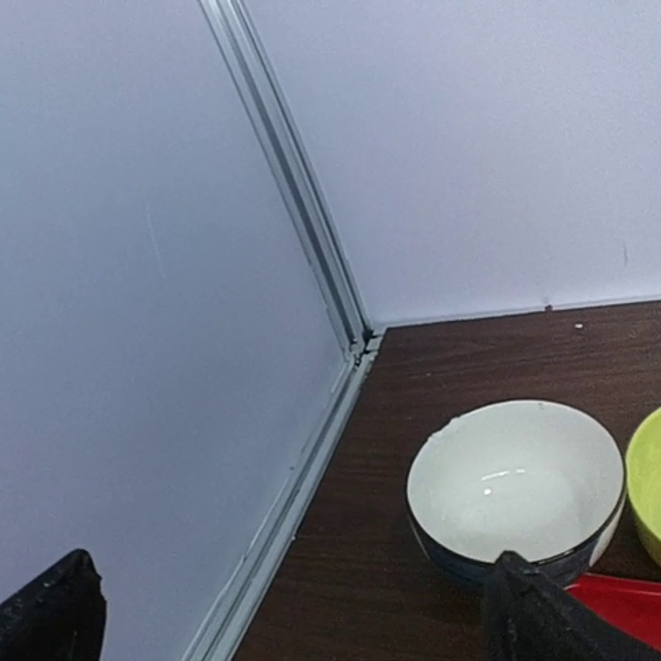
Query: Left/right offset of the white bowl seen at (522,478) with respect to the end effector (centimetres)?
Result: 13.6 cm to the right
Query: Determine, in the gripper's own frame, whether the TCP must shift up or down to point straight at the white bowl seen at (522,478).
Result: down
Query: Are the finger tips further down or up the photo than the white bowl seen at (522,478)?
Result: down
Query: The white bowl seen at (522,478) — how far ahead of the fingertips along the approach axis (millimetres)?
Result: 127 mm
